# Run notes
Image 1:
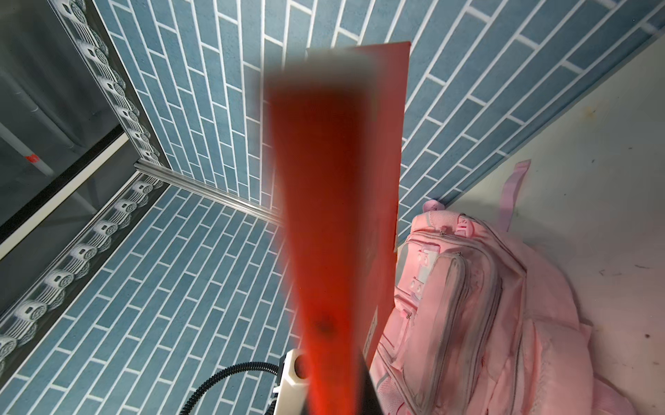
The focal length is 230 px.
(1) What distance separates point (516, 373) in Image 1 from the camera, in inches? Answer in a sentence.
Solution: Point (516, 373) in Image 1 has a depth from the camera of 9.5 inches.
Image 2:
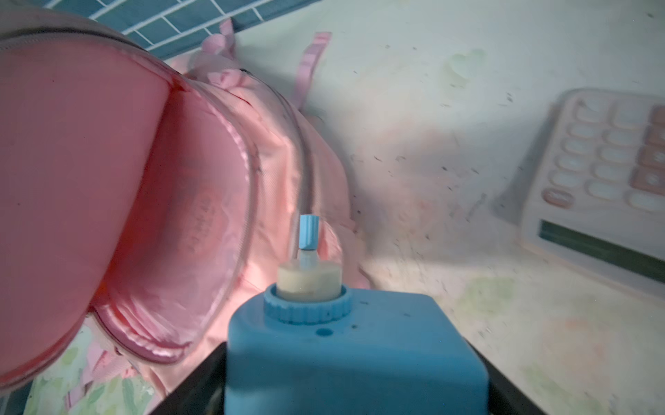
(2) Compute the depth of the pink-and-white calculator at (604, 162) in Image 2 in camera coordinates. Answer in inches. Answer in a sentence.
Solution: In camera coordinates, the pink-and-white calculator at (604, 162) in Image 2 has a depth of 6.8 inches.
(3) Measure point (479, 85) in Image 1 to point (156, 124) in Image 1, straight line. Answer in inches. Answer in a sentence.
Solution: The estimated distance from point (156, 124) in Image 1 to point (479, 85) in Image 1 is 32.0 inches.
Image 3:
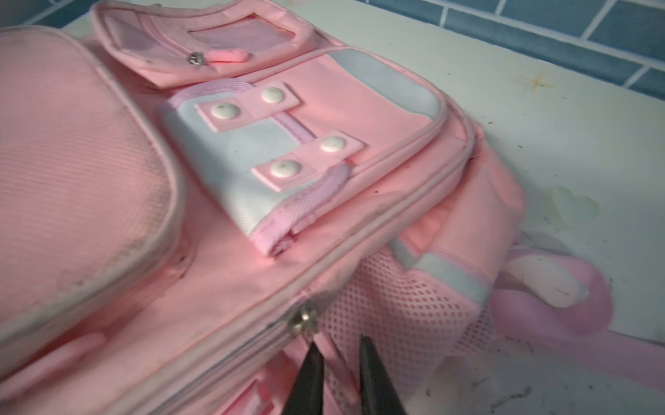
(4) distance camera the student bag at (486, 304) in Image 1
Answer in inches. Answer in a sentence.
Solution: Measured from the camera, the student bag at (486, 304) in Image 1 is 11.7 inches away.
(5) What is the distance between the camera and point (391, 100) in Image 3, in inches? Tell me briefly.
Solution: Point (391, 100) in Image 3 is at a depth of 6.8 inches.
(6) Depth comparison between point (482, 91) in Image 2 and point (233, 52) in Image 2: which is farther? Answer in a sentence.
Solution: Between point (482, 91) in Image 2 and point (233, 52) in Image 2, the more distant from the lens is point (233, 52) in Image 2.
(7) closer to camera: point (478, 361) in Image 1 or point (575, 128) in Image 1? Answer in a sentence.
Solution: For point (478, 361) in Image 1 versus point (575, 128) in Image 1, closer to the camera is point (478, 361) in Image 1.
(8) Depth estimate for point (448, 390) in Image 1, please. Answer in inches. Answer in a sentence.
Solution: From the lens, point (448, 390) in Image 1 is about 12.3 inches away.
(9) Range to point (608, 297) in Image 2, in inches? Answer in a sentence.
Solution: In camera coordinates, point (608, 297) in Image 2 has a depth of 6.7 inches.
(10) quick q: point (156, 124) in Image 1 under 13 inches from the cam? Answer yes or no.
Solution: No.
